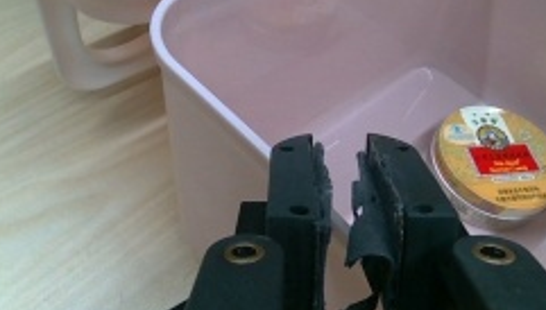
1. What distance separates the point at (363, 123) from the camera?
28.9 centimetres, roughly.
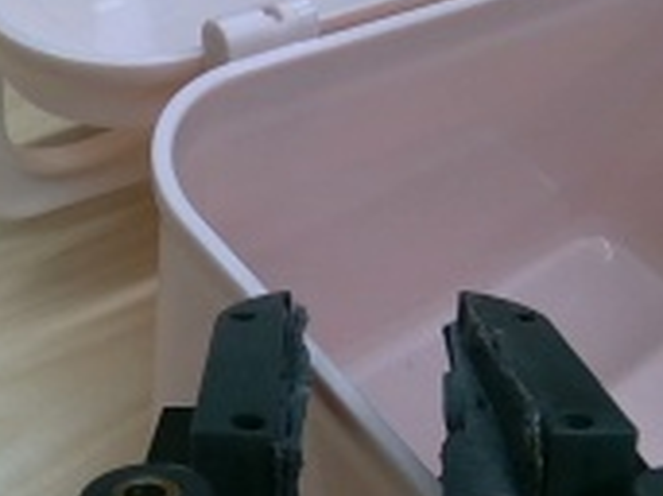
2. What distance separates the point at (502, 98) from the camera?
21.2 centimetres, roughly.
